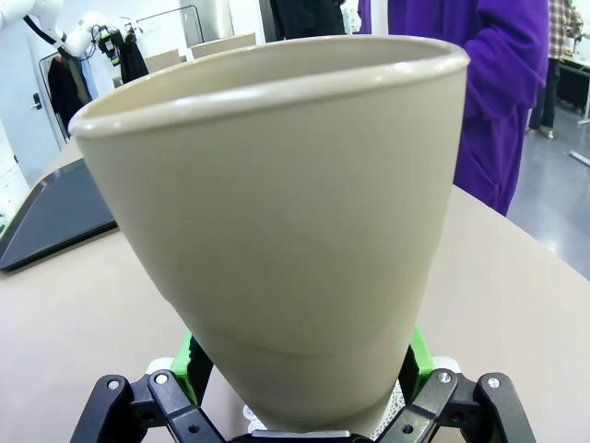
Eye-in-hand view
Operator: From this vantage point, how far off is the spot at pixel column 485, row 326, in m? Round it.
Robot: 0.17 m
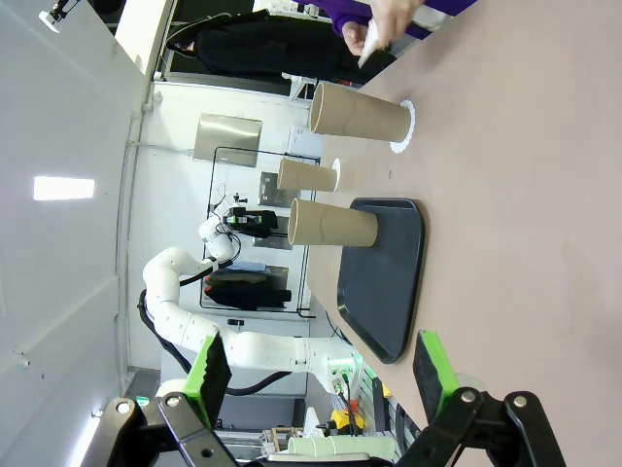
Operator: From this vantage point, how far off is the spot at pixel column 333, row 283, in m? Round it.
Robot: 0.91 m
